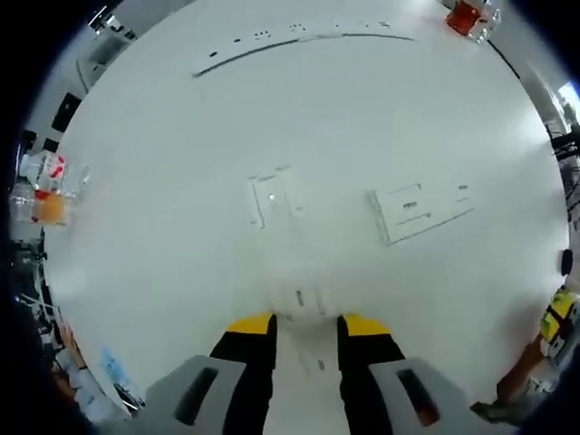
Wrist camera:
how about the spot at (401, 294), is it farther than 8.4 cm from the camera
yes
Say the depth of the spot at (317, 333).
Its depth is about 12.6 cm.
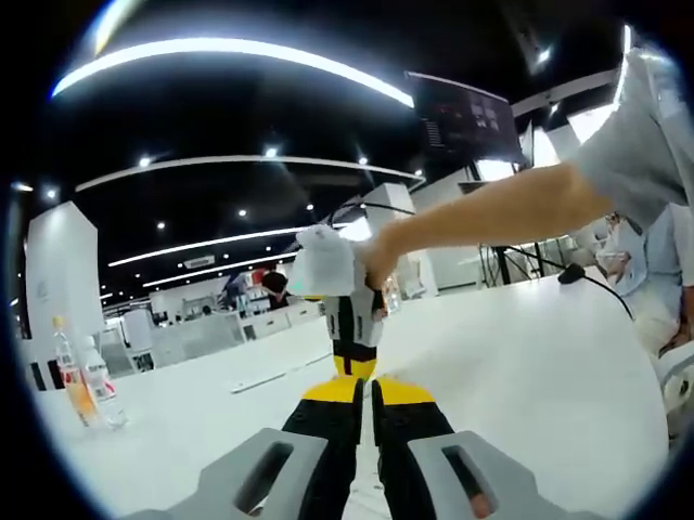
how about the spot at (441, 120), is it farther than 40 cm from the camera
yes
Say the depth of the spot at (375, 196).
Its depth is about 449.4 cm.
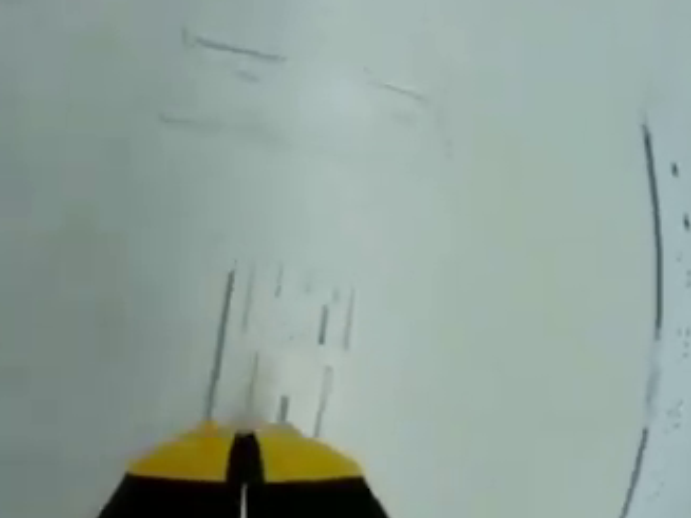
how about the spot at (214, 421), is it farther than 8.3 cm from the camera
yes
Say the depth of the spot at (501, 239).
Its depth is about 16.7 cm.
